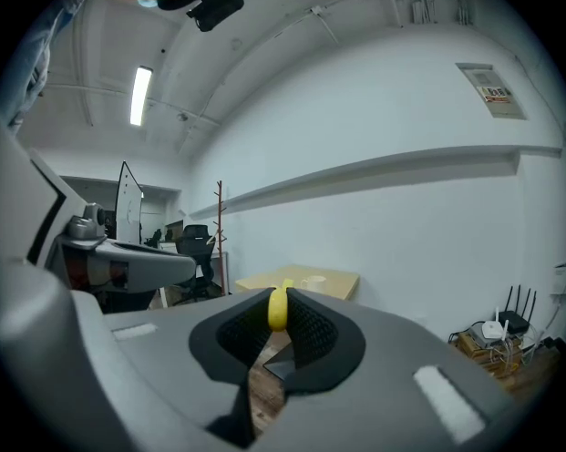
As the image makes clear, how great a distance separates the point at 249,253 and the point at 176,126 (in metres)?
3.020

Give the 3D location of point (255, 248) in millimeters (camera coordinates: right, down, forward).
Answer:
(-310, 256, 1537)

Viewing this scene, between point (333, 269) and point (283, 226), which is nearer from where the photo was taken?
point (333, 269)

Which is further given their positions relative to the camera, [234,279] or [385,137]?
[234,279]

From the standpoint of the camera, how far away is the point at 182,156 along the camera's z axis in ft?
9.485

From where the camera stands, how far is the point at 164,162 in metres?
2.582

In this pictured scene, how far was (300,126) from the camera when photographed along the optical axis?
0.997 meters

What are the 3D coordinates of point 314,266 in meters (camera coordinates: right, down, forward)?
(0.261, 0.333, 1.090)

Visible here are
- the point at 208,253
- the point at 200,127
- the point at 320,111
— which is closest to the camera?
the point at 320,111

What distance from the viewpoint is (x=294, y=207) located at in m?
1.216

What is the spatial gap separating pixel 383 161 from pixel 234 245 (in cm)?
182.8

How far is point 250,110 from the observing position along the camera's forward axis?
147.1cm

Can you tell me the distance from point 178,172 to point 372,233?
4076mm

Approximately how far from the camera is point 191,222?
289.8 cm

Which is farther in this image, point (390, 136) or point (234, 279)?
point (234, 279)

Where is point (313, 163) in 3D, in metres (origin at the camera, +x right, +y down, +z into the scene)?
(0.225, -0.450, 0.928)

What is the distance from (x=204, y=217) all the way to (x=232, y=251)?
1175 millimetres

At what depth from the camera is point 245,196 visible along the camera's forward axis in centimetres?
154.2

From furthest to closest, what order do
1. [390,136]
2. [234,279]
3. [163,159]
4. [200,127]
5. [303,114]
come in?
[163,159], [200,127], [234,279], [303,114], [390,136]

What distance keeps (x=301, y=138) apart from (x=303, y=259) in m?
1.002

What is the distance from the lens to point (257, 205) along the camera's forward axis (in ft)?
5.010

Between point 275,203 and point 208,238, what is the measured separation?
0.933m

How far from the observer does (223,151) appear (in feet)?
6.012
